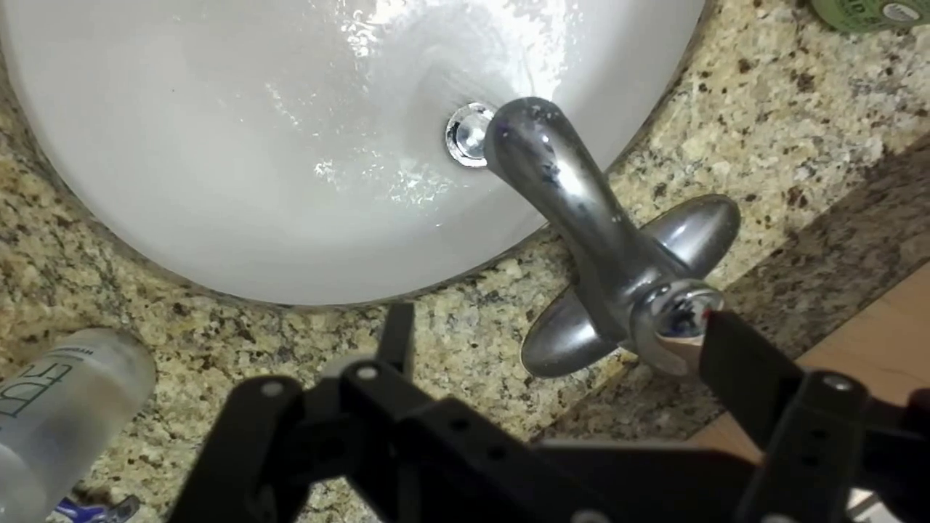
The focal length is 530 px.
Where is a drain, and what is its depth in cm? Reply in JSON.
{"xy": [469, 120], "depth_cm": 41.4}
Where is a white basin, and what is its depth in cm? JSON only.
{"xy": [237, 117], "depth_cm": 36.7}
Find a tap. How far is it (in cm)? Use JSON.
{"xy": [637, 302], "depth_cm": 26.4}
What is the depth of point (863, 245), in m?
0.288
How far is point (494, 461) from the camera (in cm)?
8.3
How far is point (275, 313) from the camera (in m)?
0.320
